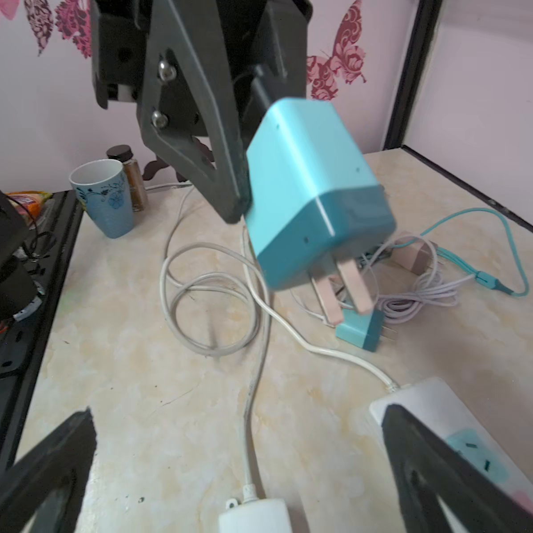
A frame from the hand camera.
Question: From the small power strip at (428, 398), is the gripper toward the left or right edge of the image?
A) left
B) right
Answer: A)

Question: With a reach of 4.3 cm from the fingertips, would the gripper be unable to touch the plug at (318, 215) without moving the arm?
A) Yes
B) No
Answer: A)

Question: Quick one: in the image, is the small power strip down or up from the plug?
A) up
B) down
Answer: B)

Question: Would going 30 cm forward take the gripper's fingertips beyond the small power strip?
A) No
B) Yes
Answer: B)

